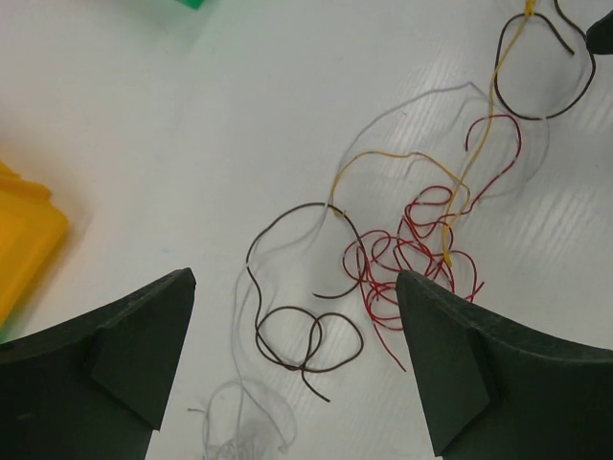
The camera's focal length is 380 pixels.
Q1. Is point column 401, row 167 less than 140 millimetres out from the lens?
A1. No

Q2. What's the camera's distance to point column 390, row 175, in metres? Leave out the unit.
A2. 0.272

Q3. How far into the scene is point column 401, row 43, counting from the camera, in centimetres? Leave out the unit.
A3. 27.7

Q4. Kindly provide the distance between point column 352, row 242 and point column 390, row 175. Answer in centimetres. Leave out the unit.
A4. 5.6

